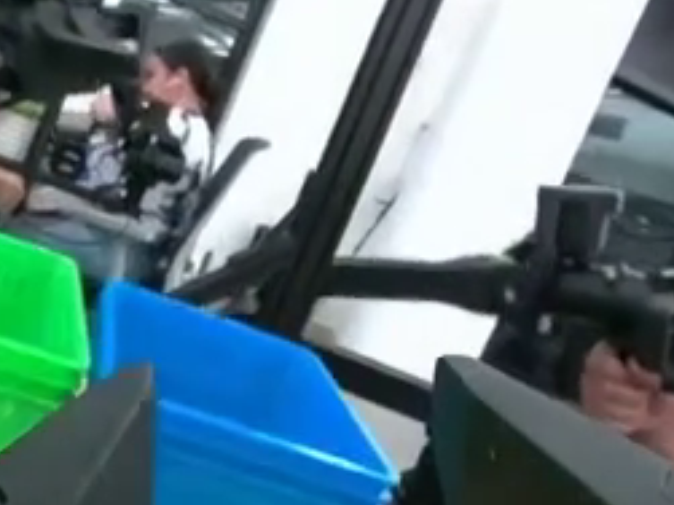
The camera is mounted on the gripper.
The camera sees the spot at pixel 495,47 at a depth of 16 ft.
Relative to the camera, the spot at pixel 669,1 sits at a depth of 16 ft.
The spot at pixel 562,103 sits 16 ft from the camera.
